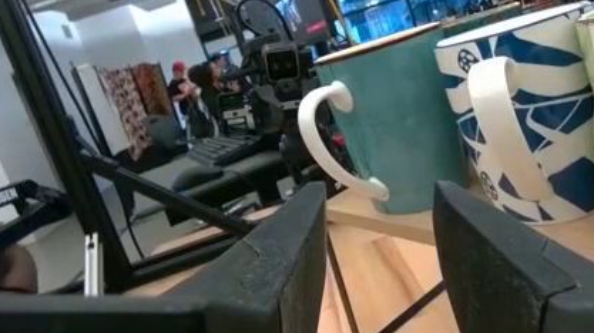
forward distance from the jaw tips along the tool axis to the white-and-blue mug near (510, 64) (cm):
11.7
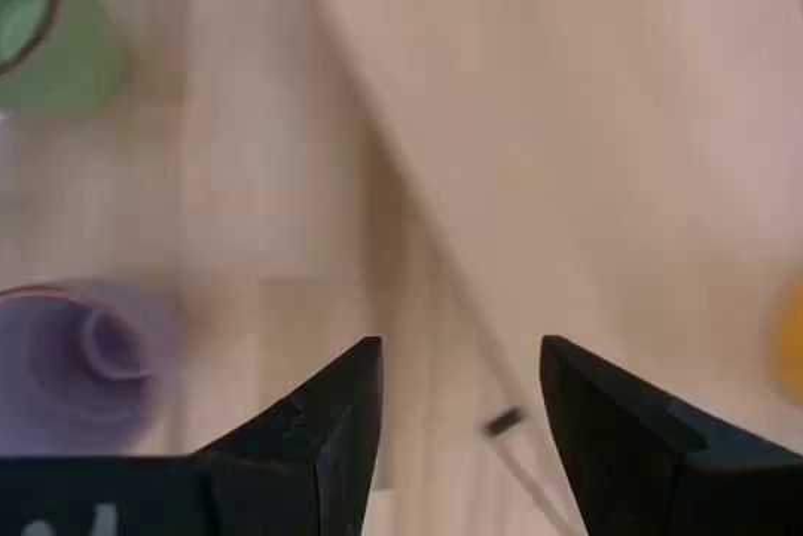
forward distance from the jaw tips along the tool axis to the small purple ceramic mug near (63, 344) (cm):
13.6
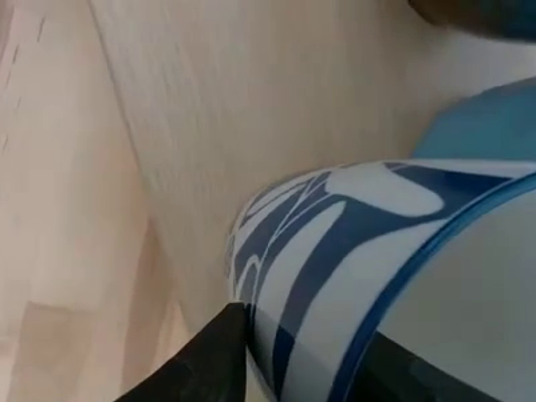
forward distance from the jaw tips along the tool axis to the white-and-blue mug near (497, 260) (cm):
2.0
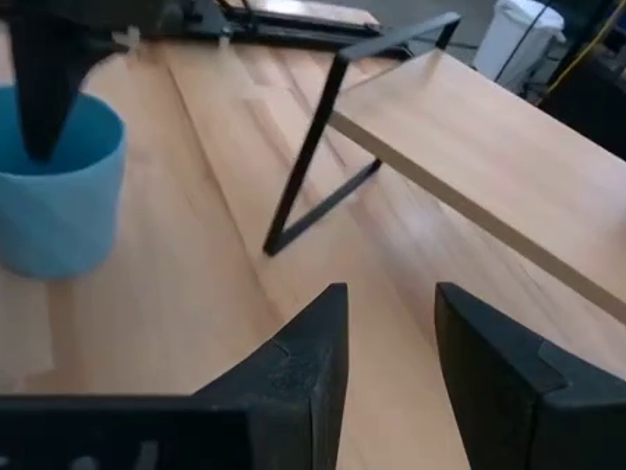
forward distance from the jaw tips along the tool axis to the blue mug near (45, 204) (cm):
13.7
